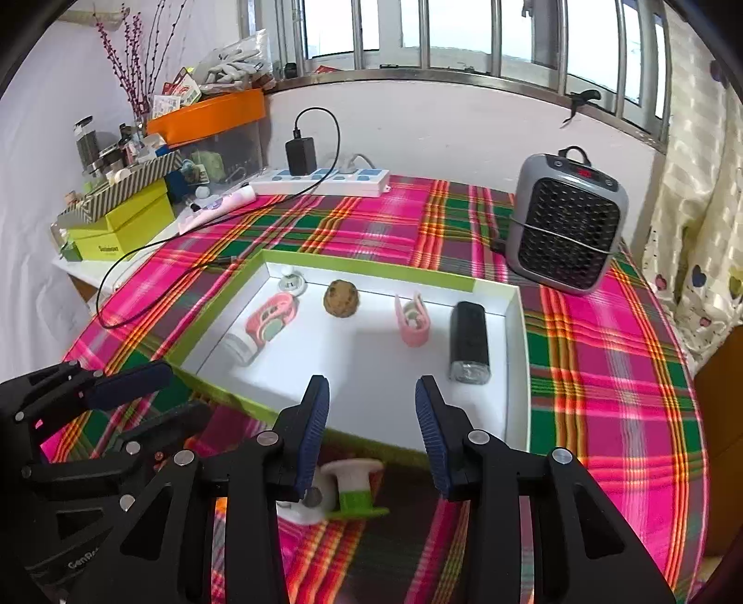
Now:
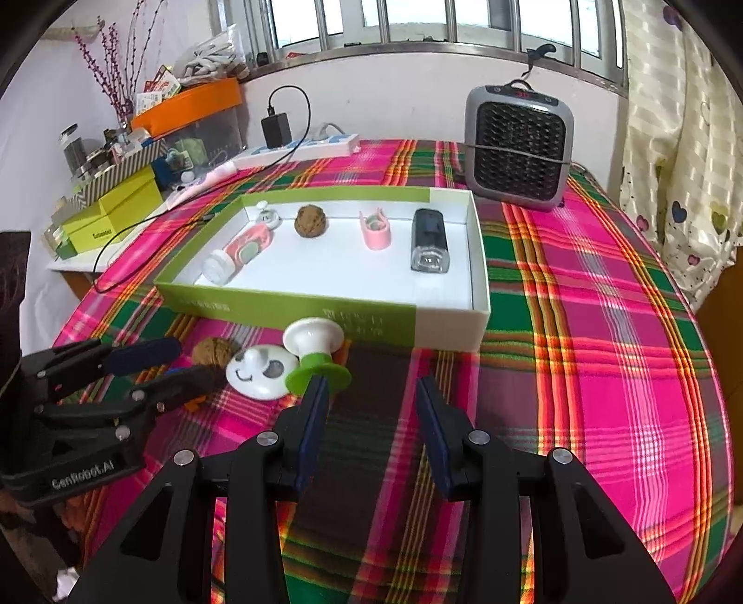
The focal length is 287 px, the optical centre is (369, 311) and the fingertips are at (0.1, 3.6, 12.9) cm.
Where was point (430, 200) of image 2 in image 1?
[473, 291]
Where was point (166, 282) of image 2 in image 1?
[180, 364]
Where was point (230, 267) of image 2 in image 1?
[251, 349]
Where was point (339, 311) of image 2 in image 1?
[381, 449]
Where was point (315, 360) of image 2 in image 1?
[355, 503]
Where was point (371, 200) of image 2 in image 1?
[409, 281]
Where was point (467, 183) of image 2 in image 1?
[508, 259]
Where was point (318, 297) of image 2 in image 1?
[360, 438]
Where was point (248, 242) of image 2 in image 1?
[271, 318]
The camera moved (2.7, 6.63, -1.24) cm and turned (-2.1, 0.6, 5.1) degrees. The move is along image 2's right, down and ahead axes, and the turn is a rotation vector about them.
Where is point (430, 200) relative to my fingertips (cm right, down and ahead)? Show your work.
Same point in image 1: (473, 291)
Lens distortion: too large to triangulate
Depth ≈ 23.7 cm
Right of the camera ≈ 5.4 cm
Down from the camera ≈ -9.9 cm
Offset = (right, down, depth) - fingertips = (5.4, -9.9, 23.7) - (0.1, 3.6, 12.9) = (5.3, -13.5, 10.8) cm
Between the fingers? no
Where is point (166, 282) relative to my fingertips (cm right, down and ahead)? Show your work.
Same point in image 1: (180, 364)
Lens distortion: too large to triangulate
Depth ≈ 17.7 cm
Right of the camera ≈ -15.5 cm
Down from the camera ≈ -2.3 cm
Offset = (right, down, depth) - fingertips = (-15.5, -2.3, 17.7) - (0.1, 3.6, 12.9) = (-15.6, -5.9, 4.8) cm
Between the fingers? no
